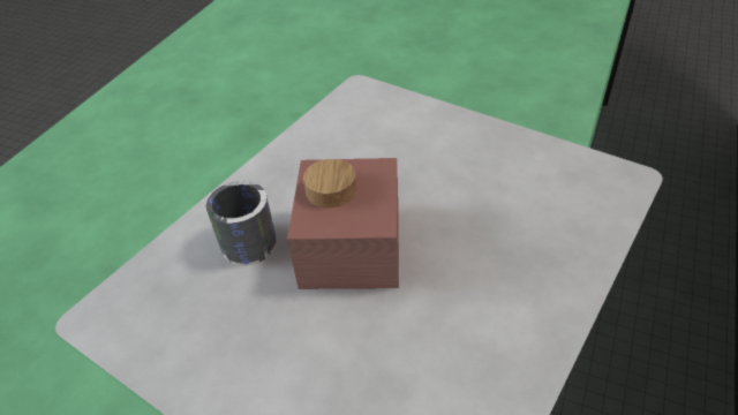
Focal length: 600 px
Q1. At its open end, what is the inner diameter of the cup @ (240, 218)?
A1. 3.9 centimetres

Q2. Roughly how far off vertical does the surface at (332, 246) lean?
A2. 0 degrees

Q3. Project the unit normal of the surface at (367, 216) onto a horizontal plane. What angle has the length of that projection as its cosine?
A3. 90 degrees

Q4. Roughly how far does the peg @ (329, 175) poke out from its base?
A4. 1.5 centimetres

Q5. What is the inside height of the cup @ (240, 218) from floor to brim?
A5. 5.0 centimetres

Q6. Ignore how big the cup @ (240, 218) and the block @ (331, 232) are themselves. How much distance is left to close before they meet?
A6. 2.4 centimetres

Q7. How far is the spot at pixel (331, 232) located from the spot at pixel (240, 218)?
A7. 7.8 centimetres

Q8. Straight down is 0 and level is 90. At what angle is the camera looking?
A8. 46 degrees

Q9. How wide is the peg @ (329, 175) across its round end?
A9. 4.0 centimetres

